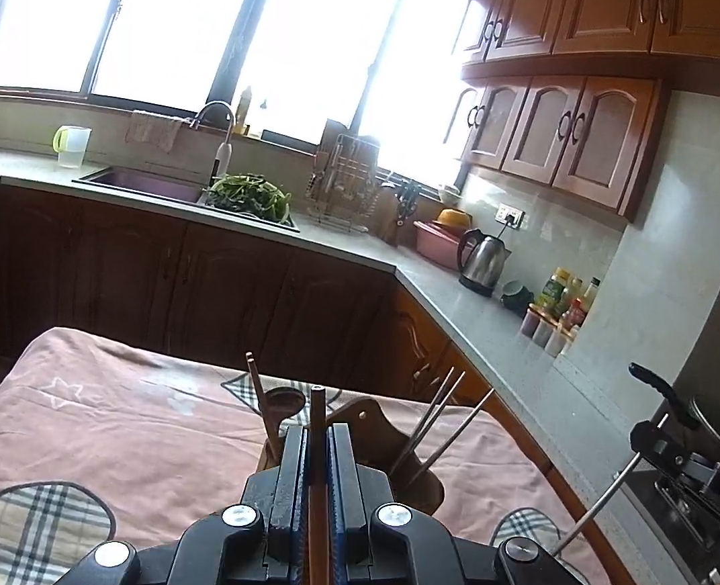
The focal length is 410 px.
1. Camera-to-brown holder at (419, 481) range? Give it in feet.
1.1 feet
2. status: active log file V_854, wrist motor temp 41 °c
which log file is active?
V_854
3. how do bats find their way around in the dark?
many bats use echolocation, making calls and listening for the echoes.
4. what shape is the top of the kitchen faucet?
a curved arch
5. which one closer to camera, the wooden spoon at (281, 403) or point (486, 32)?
the wooden spoon at (281, 403)
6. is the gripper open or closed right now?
closed around a wooden stick
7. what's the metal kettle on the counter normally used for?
it's used for boiling water.
